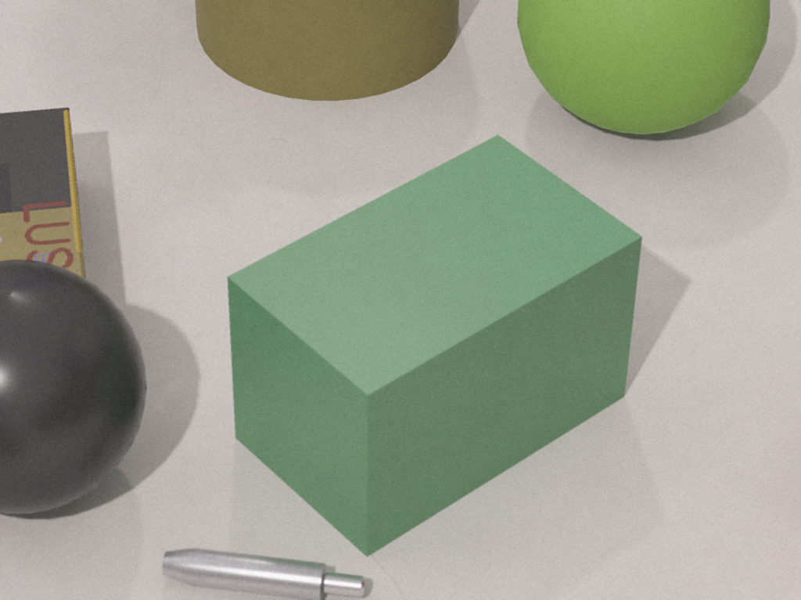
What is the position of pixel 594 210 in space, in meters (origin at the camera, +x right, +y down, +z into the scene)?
(0.052, -0.024, 0.612)

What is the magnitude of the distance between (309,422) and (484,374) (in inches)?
1.86

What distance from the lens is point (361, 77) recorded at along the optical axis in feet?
2.44

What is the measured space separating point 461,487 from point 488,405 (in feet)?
0.09

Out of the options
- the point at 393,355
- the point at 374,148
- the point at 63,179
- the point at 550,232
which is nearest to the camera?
the point at 393,355

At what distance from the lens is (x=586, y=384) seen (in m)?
0.63

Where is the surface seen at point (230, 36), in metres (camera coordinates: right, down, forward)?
(-0.056, -0.087, 0.744)

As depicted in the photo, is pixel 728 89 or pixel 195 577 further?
pixel 728 89

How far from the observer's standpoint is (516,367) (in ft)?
1.96

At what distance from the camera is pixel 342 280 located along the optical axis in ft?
1.94

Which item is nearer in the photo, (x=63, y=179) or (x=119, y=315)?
(x=119, y=315)

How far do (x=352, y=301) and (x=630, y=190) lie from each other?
159 millimetres

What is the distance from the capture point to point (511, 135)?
0.73 metres

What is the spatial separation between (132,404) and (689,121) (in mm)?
222

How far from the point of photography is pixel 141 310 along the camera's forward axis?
2.194 feet

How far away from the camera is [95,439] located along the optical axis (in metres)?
0.58

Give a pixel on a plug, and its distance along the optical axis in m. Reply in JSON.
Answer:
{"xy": [258, 574], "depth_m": 0.582}

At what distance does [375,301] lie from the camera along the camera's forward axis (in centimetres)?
58.4
